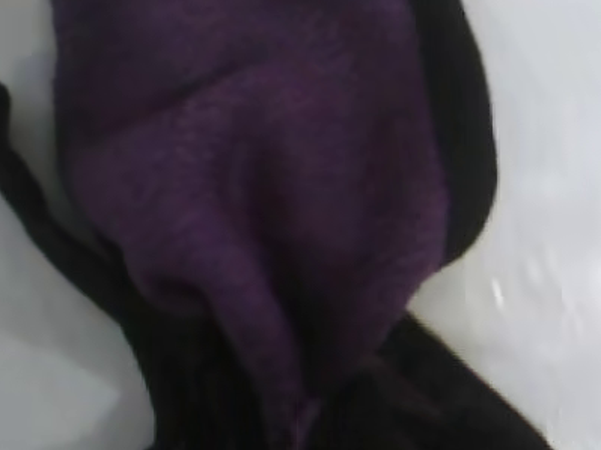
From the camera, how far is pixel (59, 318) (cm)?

about 14.3 centimeters

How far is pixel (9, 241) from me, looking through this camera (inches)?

about 5.6 inches

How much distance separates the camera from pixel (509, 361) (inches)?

about 5.7 inches

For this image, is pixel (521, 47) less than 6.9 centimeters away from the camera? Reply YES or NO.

NO

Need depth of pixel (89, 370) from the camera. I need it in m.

about 0.143 meters

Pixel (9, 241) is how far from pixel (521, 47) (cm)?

about 10.0 centimeters

